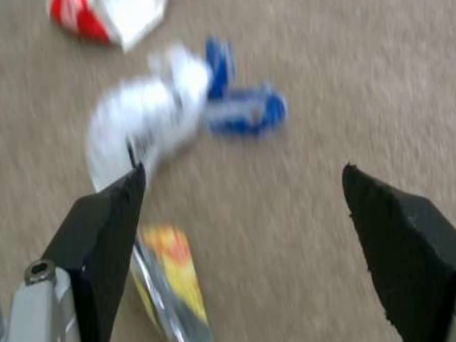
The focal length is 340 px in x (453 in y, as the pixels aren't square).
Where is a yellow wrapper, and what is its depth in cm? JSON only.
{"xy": [178, 303], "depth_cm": 24.1}
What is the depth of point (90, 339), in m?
0.088
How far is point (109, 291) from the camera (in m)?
0.096
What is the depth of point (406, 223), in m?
0.096
